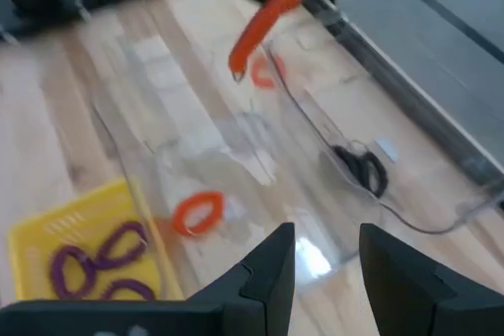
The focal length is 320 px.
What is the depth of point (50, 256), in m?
0.30
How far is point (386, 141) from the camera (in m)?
0.40
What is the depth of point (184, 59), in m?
0.46
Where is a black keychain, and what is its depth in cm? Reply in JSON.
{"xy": [363, 169], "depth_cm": 36.1}
